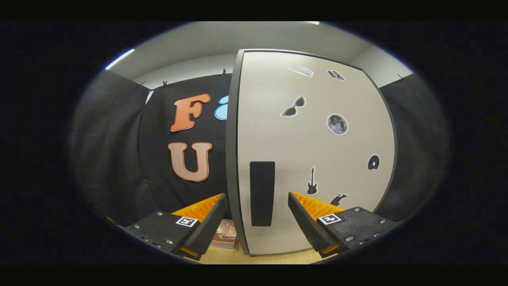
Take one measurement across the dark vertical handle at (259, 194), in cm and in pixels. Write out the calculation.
Physical span ≈ 3.6 cm
Edge pixels: (250, 194), (274, 194)
Span in the image = 274 - 250 = 24 px
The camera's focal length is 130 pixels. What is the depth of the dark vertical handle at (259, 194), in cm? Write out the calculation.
Distance = focal length * physical span / span in the image = 130 * 3.6 / 24 = 19.5 cm
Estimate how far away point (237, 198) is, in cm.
18.9
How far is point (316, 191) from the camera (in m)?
0.19
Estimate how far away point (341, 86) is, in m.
0.20
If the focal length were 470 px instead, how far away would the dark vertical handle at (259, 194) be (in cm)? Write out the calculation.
Distance = focal length * physical span / span in the image = 470 * 3.6 / 24 = 70.5 cm
